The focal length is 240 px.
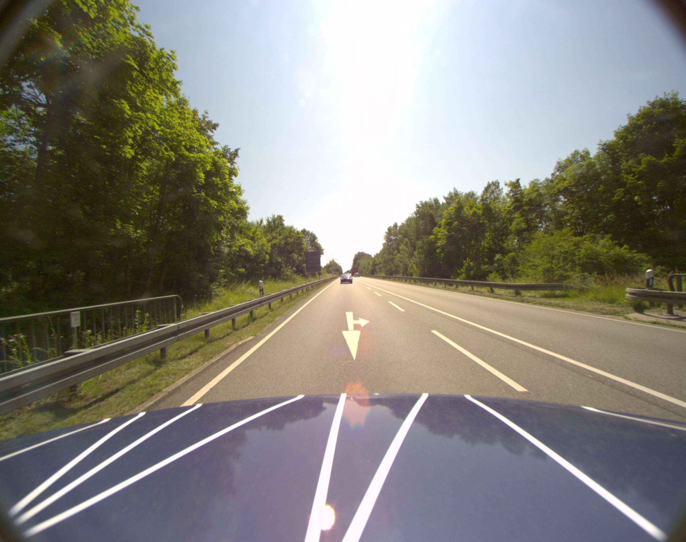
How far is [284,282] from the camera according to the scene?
27.0 meters

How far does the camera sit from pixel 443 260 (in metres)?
27.2

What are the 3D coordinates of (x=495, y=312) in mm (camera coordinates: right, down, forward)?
(5795, 1474, 9270)

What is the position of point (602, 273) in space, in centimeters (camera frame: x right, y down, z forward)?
(1400, -2, 1308)

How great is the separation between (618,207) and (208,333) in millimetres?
23020

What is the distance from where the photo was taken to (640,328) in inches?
249

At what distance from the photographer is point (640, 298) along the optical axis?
675cm

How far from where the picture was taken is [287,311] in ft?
33.6

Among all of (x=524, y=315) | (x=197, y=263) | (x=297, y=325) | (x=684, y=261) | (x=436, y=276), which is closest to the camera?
(x=297, y=325)

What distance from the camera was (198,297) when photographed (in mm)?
11606

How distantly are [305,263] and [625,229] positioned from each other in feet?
121

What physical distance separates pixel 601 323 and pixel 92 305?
15009 mm

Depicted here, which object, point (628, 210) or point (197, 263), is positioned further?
point (628, 210)

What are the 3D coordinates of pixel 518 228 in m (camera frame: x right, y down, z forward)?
(13.97, -3.64, 19.33)

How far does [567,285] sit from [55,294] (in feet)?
68.7

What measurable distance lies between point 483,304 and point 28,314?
50.6ft

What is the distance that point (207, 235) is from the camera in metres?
12.4

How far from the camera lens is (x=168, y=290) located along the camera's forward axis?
11.6m

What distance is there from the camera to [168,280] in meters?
13.2

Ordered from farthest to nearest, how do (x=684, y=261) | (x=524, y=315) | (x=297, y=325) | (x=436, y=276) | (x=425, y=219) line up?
(x=425, y=219) → (x=436, y=276) → (x=684, y=261) → (x=524, y=315) → (x=297, y=325)

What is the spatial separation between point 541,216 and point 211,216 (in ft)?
84.1

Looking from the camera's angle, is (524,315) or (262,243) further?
(262,243)

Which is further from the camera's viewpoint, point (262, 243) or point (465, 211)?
point (465, 211)
